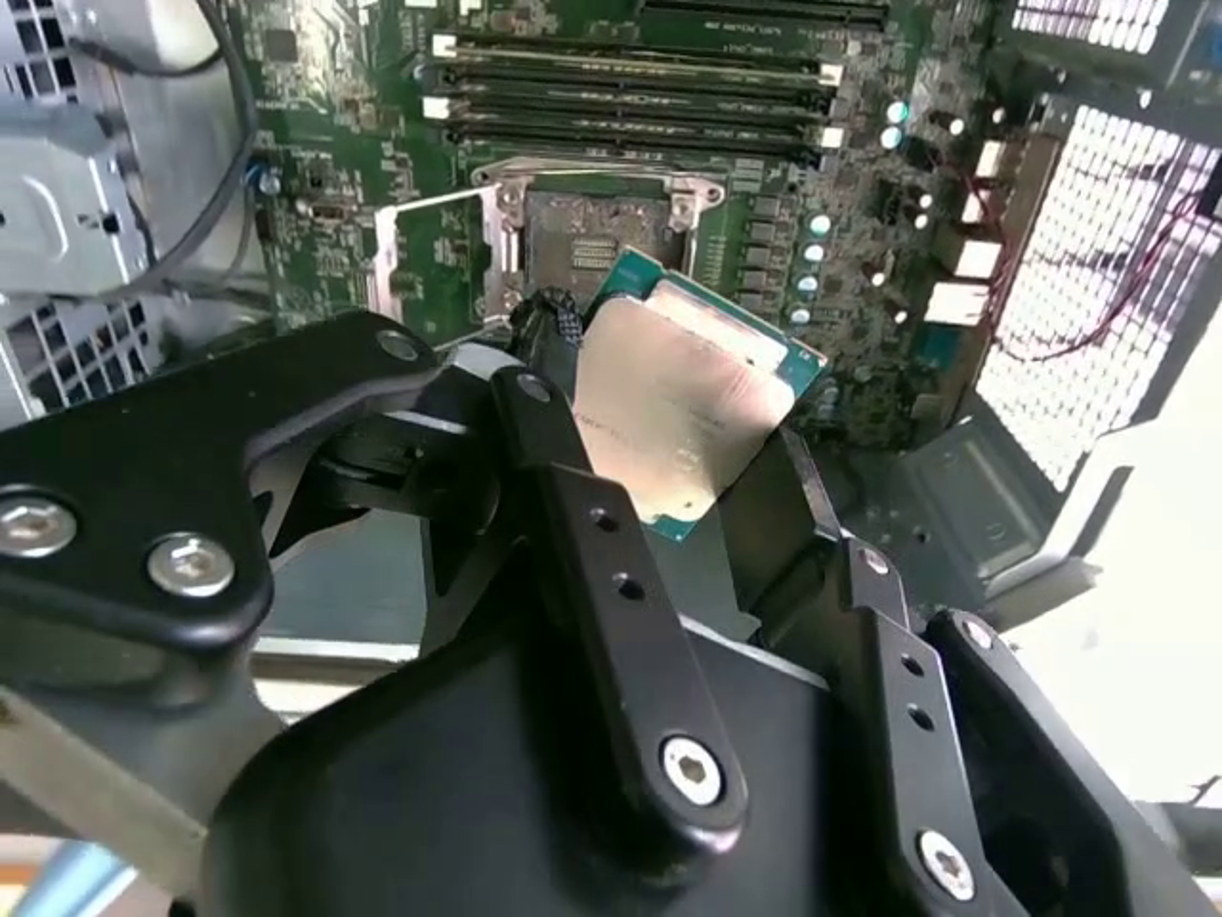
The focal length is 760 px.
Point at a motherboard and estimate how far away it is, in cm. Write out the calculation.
Pixel: (468, 153)
Endpoints: (256, 223), (946, 223)
Apparent size = 946 - 256 = 690 px
Real size: about 28.6 cm
Depth = focal length * real size / apparent size = 760 * 28.6 / 690 = 31.5 cm
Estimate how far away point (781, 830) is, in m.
0.072
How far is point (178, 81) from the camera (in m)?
0.299
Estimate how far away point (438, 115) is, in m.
0.277
